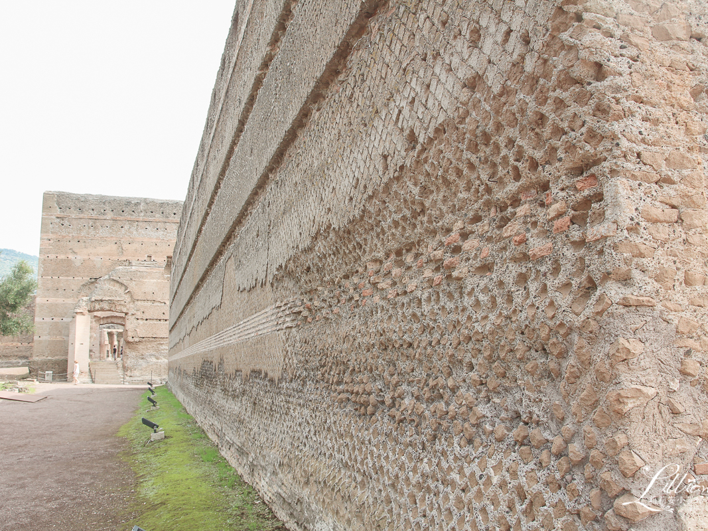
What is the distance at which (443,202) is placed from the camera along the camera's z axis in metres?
2.33

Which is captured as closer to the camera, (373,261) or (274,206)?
(373,261)

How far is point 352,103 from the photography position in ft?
10.8

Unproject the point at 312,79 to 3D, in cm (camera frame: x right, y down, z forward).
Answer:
(-31, -138, 383)

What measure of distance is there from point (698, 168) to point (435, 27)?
1259mm

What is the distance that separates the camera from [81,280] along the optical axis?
28.8 m

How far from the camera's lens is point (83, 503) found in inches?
213

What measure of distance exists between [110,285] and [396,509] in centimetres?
2610

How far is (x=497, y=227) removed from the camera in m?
1.97

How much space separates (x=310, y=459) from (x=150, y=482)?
129 inches

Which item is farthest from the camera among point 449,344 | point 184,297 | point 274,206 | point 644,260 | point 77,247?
point 77,247

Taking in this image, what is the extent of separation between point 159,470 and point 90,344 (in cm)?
2157

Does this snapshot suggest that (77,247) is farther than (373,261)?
Yes

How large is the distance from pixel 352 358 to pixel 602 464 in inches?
77.4

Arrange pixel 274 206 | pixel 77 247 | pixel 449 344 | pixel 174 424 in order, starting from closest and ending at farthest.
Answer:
pixel 449 344 → pixel 274 206 → pixel 174 424 → pixel 77 247

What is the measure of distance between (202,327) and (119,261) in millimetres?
20702

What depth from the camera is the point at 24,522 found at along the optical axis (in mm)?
4841

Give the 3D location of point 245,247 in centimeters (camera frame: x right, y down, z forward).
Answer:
(-137, -23, 653)

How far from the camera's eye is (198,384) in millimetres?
11140

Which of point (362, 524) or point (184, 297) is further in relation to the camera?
point (184, 297)

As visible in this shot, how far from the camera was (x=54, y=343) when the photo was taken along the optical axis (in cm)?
2745

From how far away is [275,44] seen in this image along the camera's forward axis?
5213mm

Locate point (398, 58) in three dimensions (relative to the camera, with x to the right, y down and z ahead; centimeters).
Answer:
(23, -107, 268)
